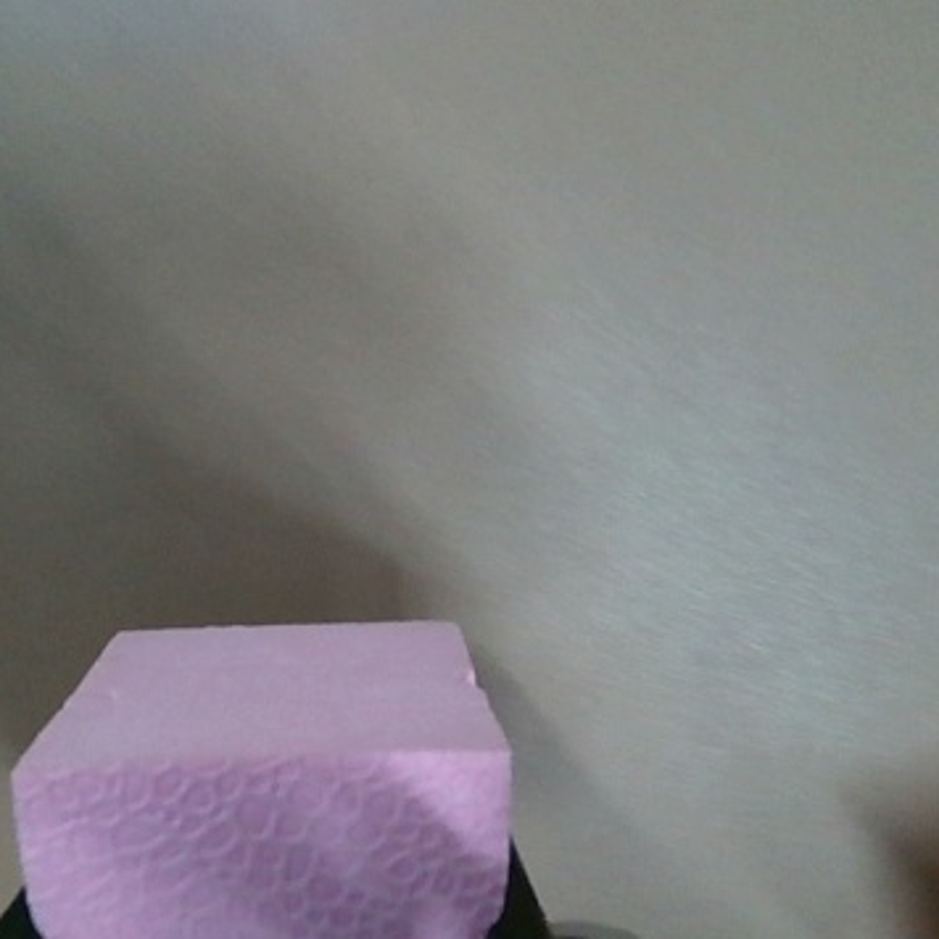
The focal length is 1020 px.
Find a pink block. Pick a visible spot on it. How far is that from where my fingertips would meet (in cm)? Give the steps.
Where the fingertips would meet: at (287, 863), depth ≈ 16.4 cm
Pink block: at (262, 811), depth ≈ 11.7 cm
Forward = object depth − fingertip depth = 11.7 − 16.4 = -4.7 cm
Right of the fingertips ≈ 0.0 cm
Down from the fingertips ≈ -2.3 cm
Straight-line distance = √(forward² + right² + down²) = √((-4.7)² + 0.0² + (-2.3)²) = 5.2 cm
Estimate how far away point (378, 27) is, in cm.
18.7
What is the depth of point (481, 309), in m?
0.193
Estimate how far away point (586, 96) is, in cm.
18.7
